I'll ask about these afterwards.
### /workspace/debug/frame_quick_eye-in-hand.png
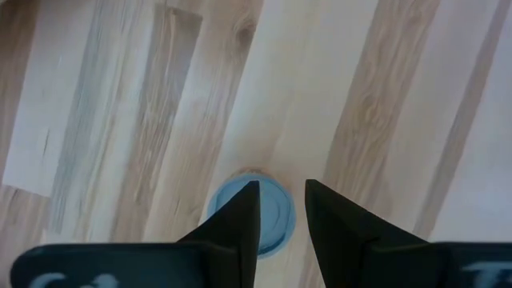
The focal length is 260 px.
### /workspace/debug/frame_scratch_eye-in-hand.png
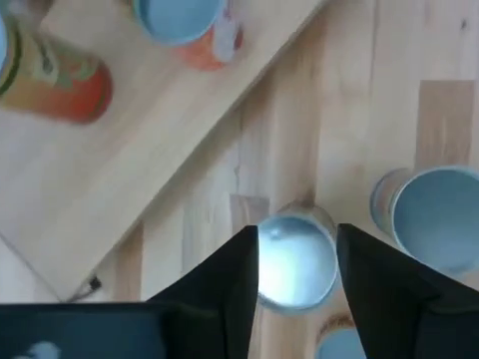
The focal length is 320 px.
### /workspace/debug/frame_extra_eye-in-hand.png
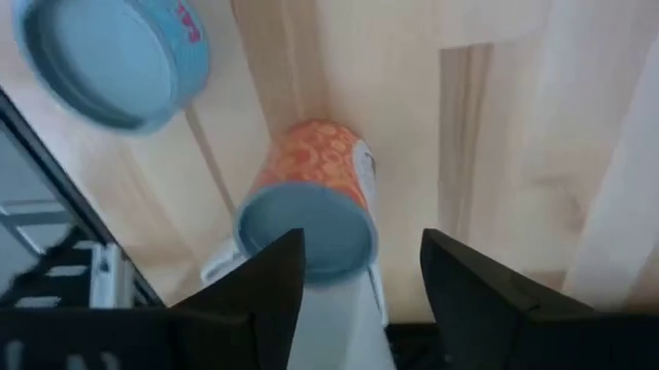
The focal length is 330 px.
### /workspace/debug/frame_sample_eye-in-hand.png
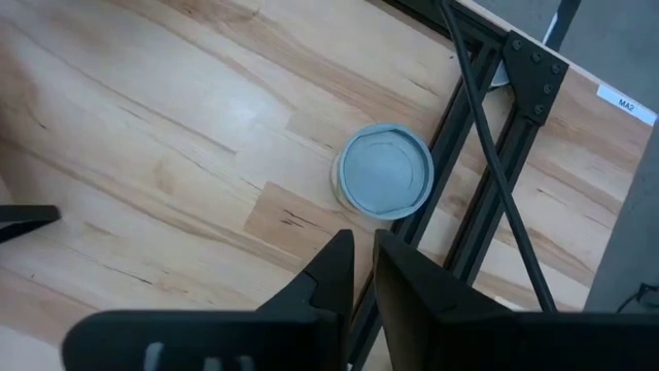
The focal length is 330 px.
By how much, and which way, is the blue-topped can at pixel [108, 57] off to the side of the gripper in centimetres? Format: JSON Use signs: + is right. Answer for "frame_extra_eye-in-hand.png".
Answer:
{"right_cm": -10.9}
